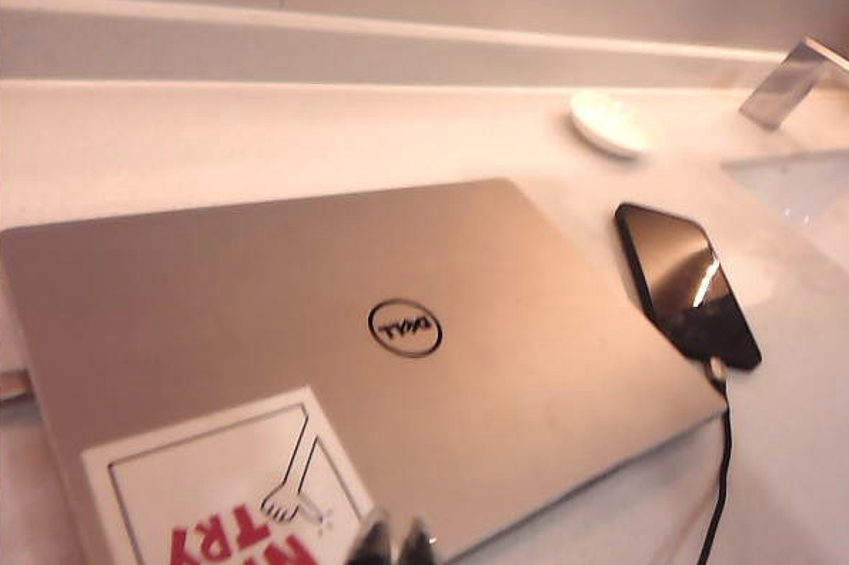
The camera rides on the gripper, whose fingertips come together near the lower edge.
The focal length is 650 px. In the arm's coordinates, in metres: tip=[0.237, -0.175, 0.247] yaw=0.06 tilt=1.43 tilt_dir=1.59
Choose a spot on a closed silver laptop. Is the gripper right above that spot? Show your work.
Closed silver laptop: at (348, 355)
Spot straight below the gripper: below the picture
Offset right in the picture ≈ -0.007 m
Offset up in the picture ≈ 0.176 m
Picture right, in the arm's axes = (cos(yaw), sin(yaw)) = (cos(0.06), sin(0.06)) = (0.998, 0.060)
Picture up, in the arm's axes = (-sin(yaw), cos(yaw)) = (-0.060, 0.998)
Move = offset right × picture right + offset up × picture up = -0.007 × (0.998, 0.060) + 0.176 × (-0.060, 0.998) = (-0.018, 0.175) m
New position = tip + move = (0.237, -0.175) + (-0.018, 0.175) = (0.219, 0.000) m
Distance to move = √((-0.018)² + 0.175²) = 0.176 m
Lined up (within 0.02 m)? 0.176 ≥ 0.02, so no
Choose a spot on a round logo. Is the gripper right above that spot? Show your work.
Round logo: at (405, 328)
Spot straight below the gripper: below the picture
Offset right in the picture ≈ 0.018 m
Offset up in the picture ≈ 0.204 m
Picture right, in the arm's axes = (cos(yaw), sin(yaw)) = (cos(0.06), sin(0.06)) = (0.998, 0.060)
Picture up, in the arm's axes = (-sin(yaw), cos(yaw)) = (-0.060, 0.998)
Move = offset right × picture right + offset up × picture up = 0.018 × (0.998, 0.060) + 0.204 × (-0.060, 0.998) = (0.006, 0.205) m
New position = tip + move = (0.237, -0.175) + (0.006, 0.205) = (0.243, 0.030) m
Distance to move = √(0.006² + 0.205²) = 0.205 m
Lined up (within 0.02 m)? 0.205 ≥ 0.02, so no
